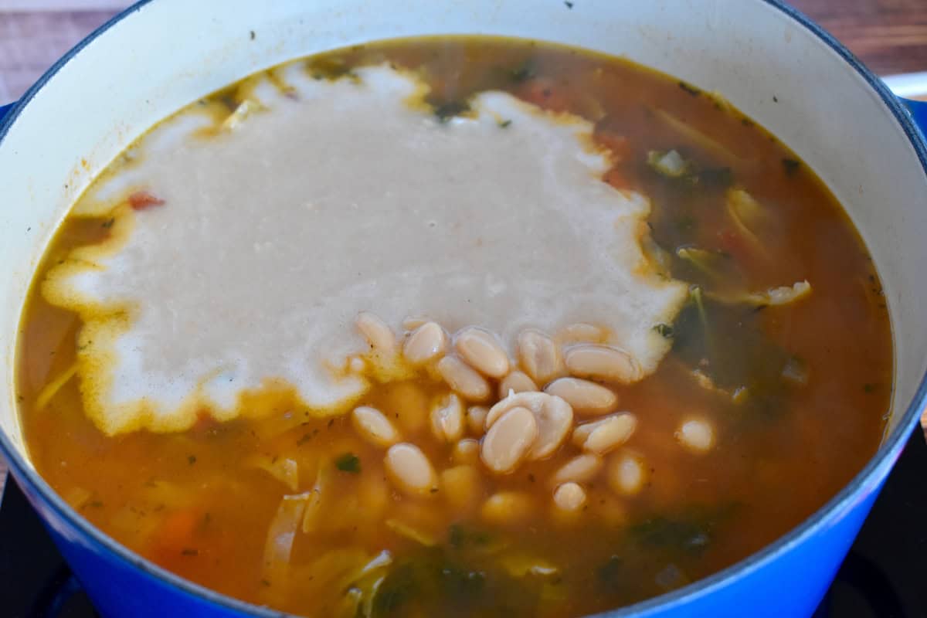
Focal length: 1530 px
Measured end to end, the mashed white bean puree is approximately 6.9 inches.
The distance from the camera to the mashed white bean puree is 17.3 inches.
